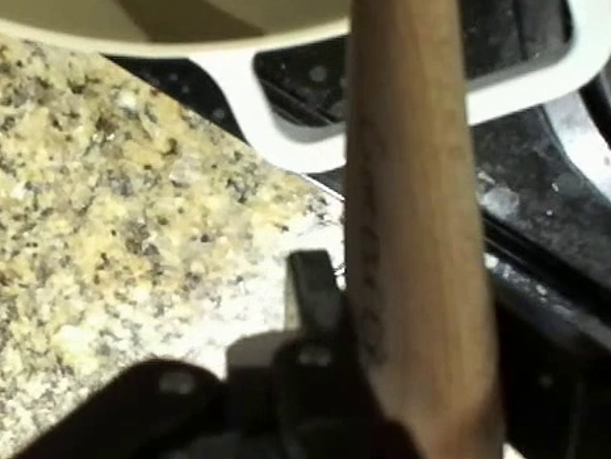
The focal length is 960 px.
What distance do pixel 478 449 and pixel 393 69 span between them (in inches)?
2.29

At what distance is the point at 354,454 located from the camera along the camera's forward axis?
97 mm

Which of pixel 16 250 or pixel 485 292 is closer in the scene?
pixel 485 292

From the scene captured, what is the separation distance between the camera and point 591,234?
1.134ft

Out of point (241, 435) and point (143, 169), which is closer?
point (241, 435)

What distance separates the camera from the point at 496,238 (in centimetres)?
35.0

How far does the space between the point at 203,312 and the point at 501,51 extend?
199 millimetres

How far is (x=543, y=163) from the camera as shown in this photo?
33.4 cm

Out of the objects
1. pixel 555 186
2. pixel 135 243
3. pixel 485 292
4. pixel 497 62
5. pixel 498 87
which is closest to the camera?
pixel 485 292

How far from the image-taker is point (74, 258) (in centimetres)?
44.2

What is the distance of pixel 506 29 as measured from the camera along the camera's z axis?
0.311 m

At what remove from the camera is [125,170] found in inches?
16.30

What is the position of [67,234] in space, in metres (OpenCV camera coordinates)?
(-0.110, 0.002, 0.436)

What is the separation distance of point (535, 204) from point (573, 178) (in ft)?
0.052

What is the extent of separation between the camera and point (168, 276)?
1.451ft

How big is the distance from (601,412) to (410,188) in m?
0.041

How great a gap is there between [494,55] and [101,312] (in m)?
0.232

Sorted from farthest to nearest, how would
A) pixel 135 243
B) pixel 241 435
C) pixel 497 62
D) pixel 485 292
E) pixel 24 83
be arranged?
pixel 135 243
pixel 24 83
pixel 497 62
pixel 485 292
pixel 241 435

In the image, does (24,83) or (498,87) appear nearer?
(498,87)

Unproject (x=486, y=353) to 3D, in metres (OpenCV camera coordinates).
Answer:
(0.026, 0.018, 0.144)

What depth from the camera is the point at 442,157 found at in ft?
0.483

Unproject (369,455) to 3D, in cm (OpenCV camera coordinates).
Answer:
(0.6, 2.3, 9.7)

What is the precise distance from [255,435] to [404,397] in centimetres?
2.9
